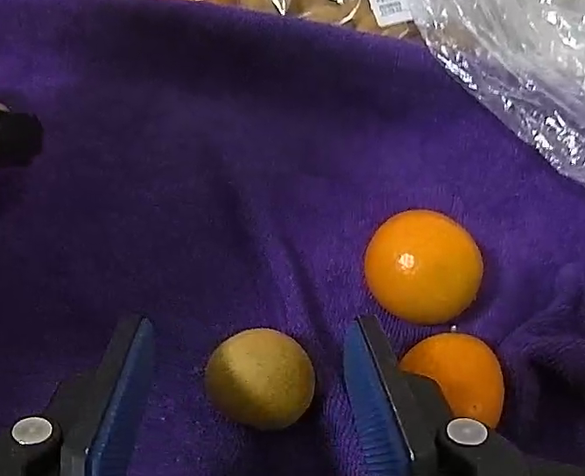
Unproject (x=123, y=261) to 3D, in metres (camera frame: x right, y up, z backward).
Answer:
(-0.054, -0.008, -0.167)

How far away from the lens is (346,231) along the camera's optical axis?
7.08 inches

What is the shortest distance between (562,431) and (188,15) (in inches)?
7.85

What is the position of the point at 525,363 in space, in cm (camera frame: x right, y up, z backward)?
(6.4, -3.5, -13.6)

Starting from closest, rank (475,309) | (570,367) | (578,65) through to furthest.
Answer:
(570,367), (475,309), (578,65)

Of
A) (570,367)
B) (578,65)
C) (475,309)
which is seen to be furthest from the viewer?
(578,65)

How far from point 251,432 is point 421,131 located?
125 millimetres

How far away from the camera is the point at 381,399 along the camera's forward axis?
0.084m

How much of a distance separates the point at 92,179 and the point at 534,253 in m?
0.159

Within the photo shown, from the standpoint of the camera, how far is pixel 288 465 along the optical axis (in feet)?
0.444

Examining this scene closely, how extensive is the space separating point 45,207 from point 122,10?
0.297ft

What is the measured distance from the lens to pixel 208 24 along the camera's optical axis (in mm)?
201

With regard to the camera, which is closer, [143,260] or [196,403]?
[196,403]

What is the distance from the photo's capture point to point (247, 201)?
184 millimetres

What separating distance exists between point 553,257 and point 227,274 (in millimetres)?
108

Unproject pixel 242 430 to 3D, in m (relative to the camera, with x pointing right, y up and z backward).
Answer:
(-0.013, -0.053, -0.140)

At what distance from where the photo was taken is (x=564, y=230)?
164 mm

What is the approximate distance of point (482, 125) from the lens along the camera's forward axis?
185 millimetres

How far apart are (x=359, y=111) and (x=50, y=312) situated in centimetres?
13.4

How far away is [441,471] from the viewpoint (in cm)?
6.9

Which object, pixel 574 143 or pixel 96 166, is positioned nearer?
pixel 574 143

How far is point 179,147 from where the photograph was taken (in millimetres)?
198

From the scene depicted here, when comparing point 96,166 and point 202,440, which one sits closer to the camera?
point 202,440
